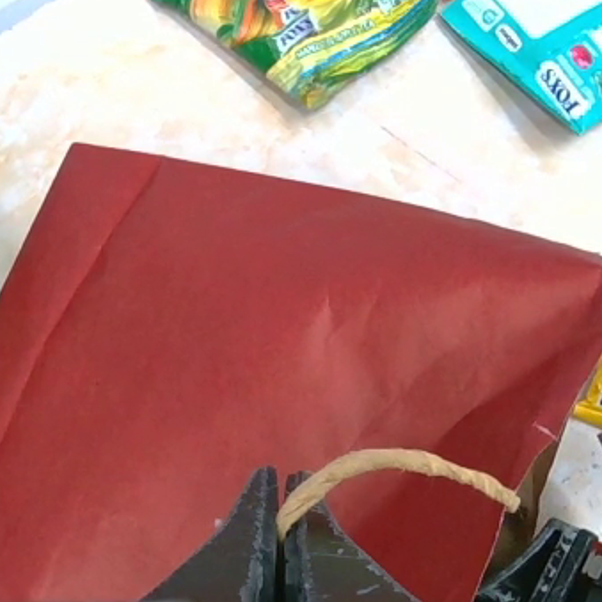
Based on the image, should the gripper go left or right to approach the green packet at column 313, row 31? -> right
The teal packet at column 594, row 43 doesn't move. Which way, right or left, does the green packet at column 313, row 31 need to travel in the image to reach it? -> right
